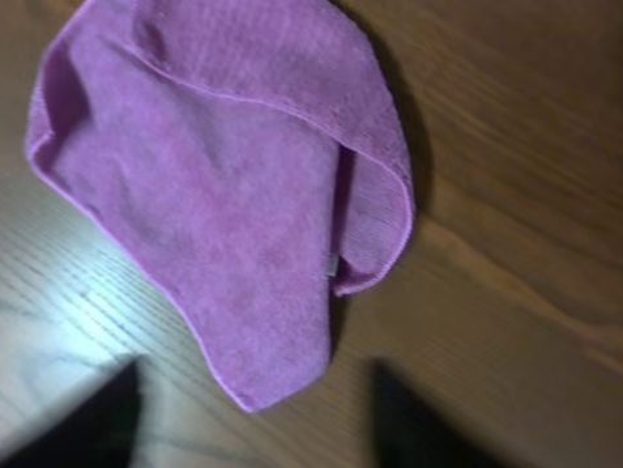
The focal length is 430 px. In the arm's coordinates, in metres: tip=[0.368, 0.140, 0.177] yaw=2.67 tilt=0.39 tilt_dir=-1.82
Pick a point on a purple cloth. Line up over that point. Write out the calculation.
Purple cloth: pixel (217, 139)
Where the gripper would land: (279, 272)
Error right in the image ≈ -0.042 m
Error up in the image ≈ 0.086 m
Image right, in the arm's axes = (cos(yaw), sin(yaw)) = (cos(2.67), sin(2.67)) = (-0.891, 0.454)
Image up, in the arm's axes = (-sin(yaw), cos(yaw)) = (-0.454, -0.891)
Move = error right × image right + error up × image up = -0.042 × (-0.891, 0.454) + 0.086 × (-0.454, -0.891) = (-0.002, -0.096) m
Target = tip + move = (0.368, 0.140) + (-0.002, -0.096) = (0.366, 0.044) m
Length of the move = √((-0.002)² + (-0.096)²) = 0.096 m
Lined up before the move (within 0.02 m)? 0.096 ≥ 0.02, so no
